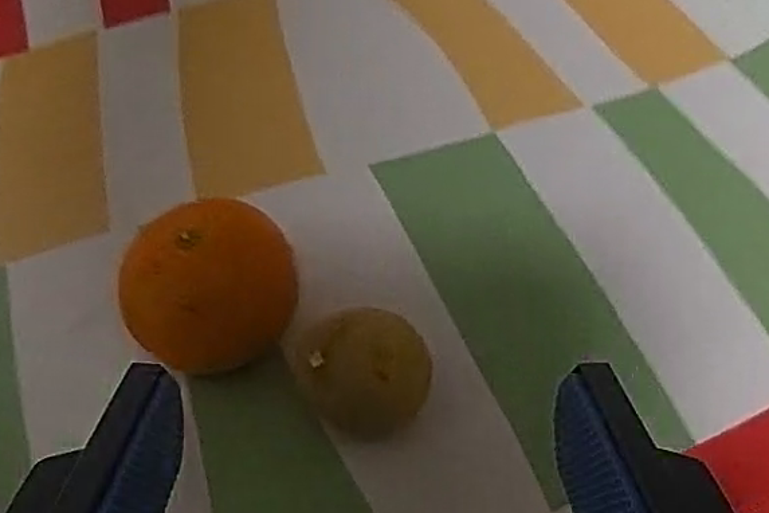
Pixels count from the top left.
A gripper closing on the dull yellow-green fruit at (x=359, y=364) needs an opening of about 27 mm.
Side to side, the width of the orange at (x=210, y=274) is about 42 mm.
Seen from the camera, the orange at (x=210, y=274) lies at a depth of 174 mm.
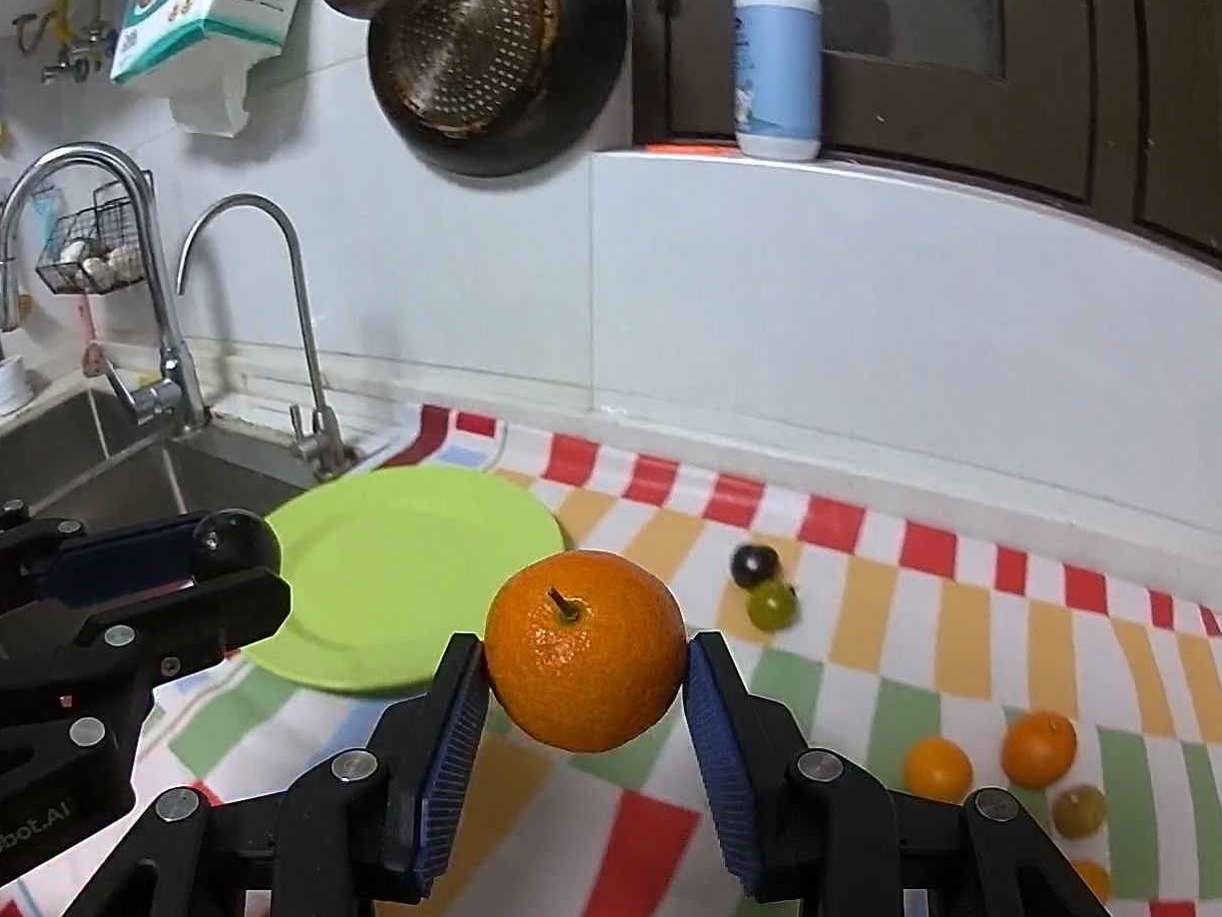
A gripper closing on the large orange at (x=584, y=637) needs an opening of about 37 mm.
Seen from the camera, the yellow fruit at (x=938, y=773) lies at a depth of 217 mm.
